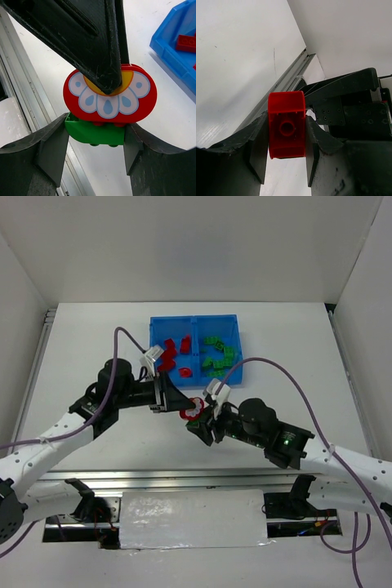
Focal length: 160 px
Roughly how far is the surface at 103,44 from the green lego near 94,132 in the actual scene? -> approximately 69 millimeters
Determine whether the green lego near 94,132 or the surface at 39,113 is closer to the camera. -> the green lego near 94,132
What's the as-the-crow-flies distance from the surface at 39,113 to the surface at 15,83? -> approximately 111 millimeters
